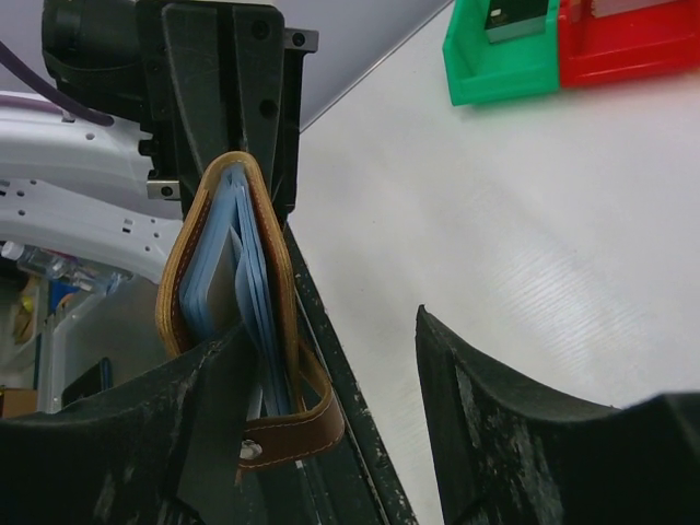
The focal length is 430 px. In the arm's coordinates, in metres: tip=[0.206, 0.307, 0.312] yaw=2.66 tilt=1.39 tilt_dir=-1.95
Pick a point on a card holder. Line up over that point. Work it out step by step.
Card holder: pixel (278, 440)
Spot straight below the gripper: (335, 321)
Gap right in the picture ≈ -0.016 m
Gap up in the picture ≈ -0.038 m
Picture right, in the arm's axes = (cos(yaw), sin(yaw)) = (cos(2.66), sin(2.66)) = (-0.886, 0.463)
Picture up, in the arm's axes = (-sin(yaw), cos(yaw)) = (-0.463, -0.886)
Move = gap right × picture right + gap up × picture up = -0.016 × (-0.886, 0.463) + (-0.038) × (-0.463, -0.886) = (0.032, 0.026) m
Goal = tip + move = (0.206, 0.307) + (0.032, 0.026) = (0.238, 0.333) m
Distance to move = √(0.032² + 0.026²) = 0.041 m
Lined up already (within 0.02 m)? 0.041 ≥ 0.02, so no
